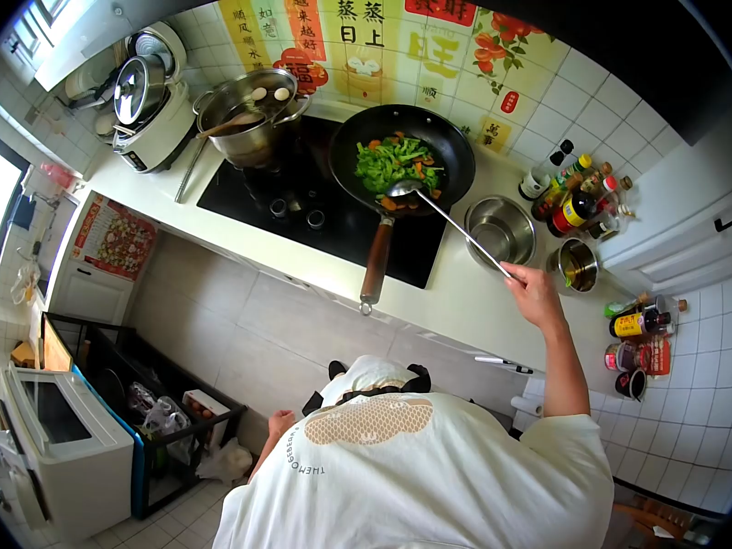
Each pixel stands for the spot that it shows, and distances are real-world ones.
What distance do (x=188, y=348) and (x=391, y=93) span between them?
1587mm

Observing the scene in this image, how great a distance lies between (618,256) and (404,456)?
78.1 centimetres

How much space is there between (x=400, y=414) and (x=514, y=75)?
0.681 meters

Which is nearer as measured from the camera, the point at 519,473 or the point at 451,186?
the point at 519,473

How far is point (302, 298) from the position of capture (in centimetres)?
135.8

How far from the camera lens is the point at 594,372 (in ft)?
1.954

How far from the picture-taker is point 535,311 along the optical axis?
341 mm

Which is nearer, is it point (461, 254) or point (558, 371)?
point (558, 371)

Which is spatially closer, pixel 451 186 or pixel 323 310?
pixel 451 186

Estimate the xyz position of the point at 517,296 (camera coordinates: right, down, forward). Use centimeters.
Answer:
(22.3, 3.1, 37.0)

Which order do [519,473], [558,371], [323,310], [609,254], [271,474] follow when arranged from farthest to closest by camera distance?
1. [323,310]
2. [609,254]
3. [558,371]
4. [271,474]
5. [519,473]

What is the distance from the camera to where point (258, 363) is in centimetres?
131.4

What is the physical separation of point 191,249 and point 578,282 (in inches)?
72.36

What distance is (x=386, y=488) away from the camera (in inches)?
7.63

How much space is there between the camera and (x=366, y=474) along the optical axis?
210mm

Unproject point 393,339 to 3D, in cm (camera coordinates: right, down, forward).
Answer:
(13.5, 31.5, 133.2)

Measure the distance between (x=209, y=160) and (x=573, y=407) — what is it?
43.59 inches

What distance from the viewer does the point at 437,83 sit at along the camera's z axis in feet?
1.870

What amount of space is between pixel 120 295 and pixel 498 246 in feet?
6.443

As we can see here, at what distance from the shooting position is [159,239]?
144.1cm

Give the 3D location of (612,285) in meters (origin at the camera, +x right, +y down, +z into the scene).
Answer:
(0.719, 0.024, 0.585)

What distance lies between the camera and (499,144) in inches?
26.07

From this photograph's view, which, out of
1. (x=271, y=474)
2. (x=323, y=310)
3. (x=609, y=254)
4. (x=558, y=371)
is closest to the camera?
(x=271, y=474)
